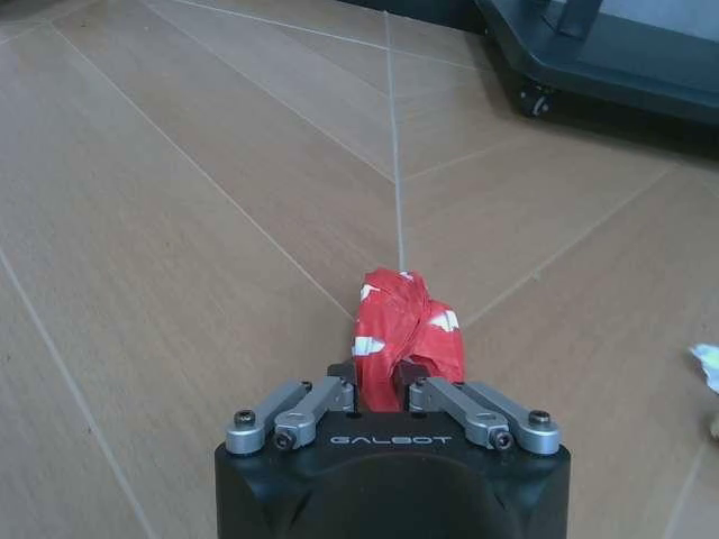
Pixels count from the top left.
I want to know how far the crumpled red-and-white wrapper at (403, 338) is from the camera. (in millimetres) 205 millimetres
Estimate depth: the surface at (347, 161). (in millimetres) 386 millimetres
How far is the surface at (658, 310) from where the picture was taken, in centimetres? 32 centimetres
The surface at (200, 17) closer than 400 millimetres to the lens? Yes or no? no
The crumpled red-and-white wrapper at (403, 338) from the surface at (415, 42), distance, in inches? 25 inches
